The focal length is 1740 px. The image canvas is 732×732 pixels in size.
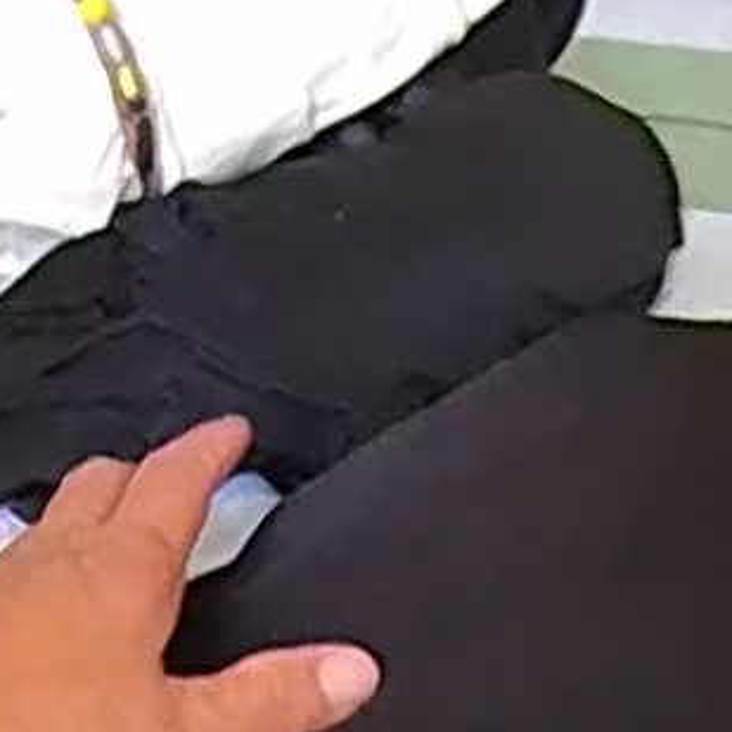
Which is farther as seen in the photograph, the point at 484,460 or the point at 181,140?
the point at 181,140

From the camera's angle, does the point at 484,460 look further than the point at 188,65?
No

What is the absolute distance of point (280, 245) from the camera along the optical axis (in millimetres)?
565

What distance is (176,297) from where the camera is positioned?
558mm

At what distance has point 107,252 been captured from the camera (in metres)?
0.577

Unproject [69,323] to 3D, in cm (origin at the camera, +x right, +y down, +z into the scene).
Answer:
(-9.6, -1.4, 56.1)

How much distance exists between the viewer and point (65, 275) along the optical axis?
575 millimetres

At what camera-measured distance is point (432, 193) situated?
23.22 inches

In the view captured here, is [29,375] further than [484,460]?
Yes

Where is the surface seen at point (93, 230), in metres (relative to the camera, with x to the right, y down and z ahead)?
(-0.091, -0.045, 0.582)

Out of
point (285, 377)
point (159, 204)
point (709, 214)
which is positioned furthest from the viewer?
point (709, 214)

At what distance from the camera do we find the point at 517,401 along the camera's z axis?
1.509ft

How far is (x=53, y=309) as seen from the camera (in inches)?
22.33

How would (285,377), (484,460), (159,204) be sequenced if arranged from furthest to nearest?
(159,204) > (285,377) > (484,460)

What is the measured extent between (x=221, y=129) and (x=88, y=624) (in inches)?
10.78

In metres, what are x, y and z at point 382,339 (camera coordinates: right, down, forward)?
(0.005, -0.008, 0.546)

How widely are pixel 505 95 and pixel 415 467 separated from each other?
23.0 cm

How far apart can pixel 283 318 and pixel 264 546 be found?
9.9 cm

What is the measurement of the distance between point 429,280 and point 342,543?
0.478ft

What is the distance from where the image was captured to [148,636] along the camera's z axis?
37.5 centimetres

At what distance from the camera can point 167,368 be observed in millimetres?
540

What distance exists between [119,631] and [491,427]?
12.7 centimetres

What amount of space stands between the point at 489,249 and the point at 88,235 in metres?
0.133
